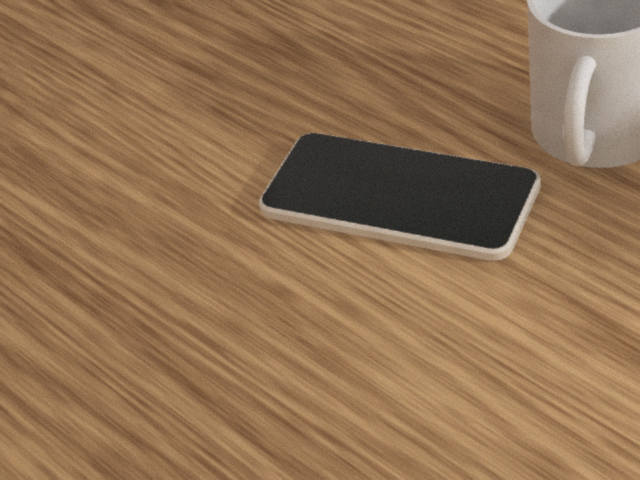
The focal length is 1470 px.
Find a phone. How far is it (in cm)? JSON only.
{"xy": [402, 195], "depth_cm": 79.2}
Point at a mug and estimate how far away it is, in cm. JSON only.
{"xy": [585, 80], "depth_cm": 74.0}
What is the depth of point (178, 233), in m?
0.804
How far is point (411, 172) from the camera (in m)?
0.805
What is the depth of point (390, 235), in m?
0.773
